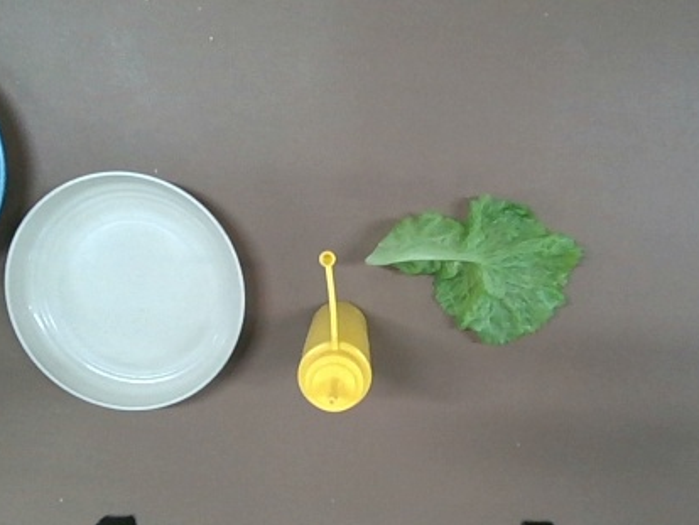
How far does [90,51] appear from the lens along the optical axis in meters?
0.541

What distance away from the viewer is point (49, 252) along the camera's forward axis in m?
0.549

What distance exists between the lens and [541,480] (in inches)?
22.38

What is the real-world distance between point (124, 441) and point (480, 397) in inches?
12.59

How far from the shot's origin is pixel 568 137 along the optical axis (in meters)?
0.529

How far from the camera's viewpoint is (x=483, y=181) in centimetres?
53.8

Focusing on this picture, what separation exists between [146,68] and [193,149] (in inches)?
2.88

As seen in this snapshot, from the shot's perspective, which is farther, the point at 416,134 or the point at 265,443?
the point at 265,443

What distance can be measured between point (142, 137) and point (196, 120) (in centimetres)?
4.7

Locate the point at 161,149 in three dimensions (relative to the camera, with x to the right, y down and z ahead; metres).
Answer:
(-0.154, -0.092, 0.548)

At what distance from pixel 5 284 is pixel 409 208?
335mm

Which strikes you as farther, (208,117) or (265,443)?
(265,443)

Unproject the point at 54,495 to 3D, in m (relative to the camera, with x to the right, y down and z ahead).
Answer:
(-0.269, 0.214, 0.595)

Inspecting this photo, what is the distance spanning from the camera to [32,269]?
54.9 cm

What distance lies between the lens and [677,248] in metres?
0.535

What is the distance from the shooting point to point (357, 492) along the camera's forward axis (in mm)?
579
